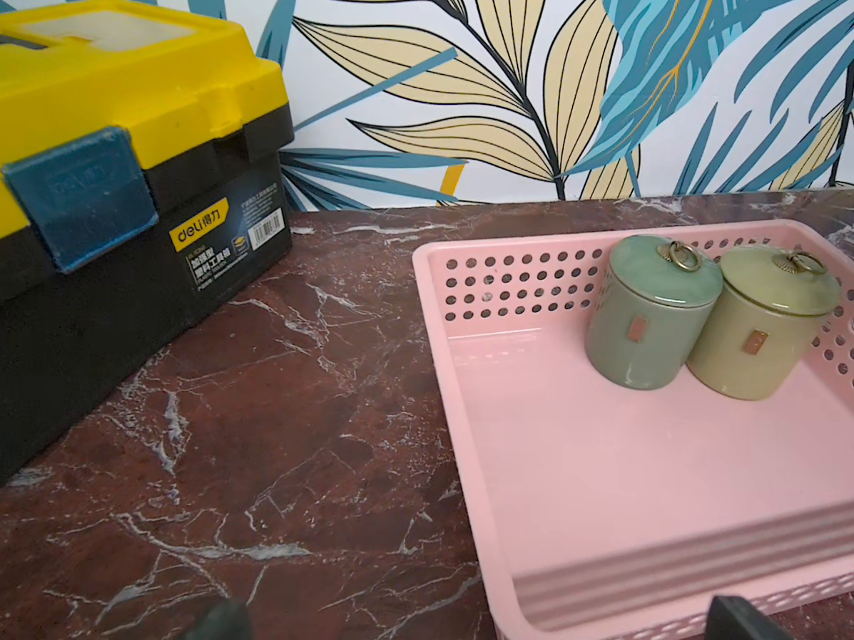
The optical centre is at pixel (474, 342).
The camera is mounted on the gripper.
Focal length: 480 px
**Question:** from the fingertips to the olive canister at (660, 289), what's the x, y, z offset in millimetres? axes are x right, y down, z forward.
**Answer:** 124, -85, 227

